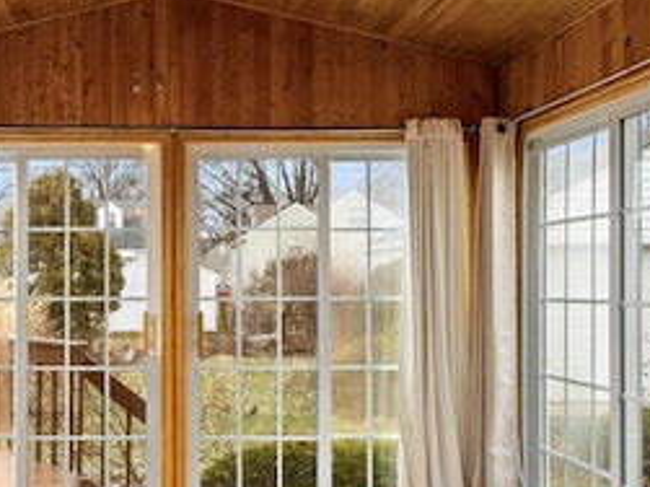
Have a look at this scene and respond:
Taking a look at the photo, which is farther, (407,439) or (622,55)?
(407,439)

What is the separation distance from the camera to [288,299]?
5450 millimetres

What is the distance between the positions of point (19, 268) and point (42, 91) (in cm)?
94

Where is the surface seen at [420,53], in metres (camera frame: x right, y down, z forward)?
(0.48, -1.00, 5.49)

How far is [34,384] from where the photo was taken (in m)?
5.20

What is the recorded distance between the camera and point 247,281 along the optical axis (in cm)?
541

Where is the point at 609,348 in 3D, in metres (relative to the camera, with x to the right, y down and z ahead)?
(1.19, 0.45, 4.53)

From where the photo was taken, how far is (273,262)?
5.45 m

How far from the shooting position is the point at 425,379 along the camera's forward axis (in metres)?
5.26

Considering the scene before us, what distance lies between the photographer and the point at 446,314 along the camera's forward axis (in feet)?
17.4

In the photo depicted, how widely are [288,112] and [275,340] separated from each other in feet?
3.99

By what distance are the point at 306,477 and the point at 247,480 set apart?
1.06ft

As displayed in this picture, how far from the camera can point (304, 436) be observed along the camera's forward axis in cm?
545

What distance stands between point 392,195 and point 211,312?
1.16 metres

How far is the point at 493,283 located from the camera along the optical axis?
5.22 meters

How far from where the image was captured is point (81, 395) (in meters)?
5.24

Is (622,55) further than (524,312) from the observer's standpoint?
No

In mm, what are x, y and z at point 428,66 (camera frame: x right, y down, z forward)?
(522, -930, 5498)

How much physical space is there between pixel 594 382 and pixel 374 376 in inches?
48.2

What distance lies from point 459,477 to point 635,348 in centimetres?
130
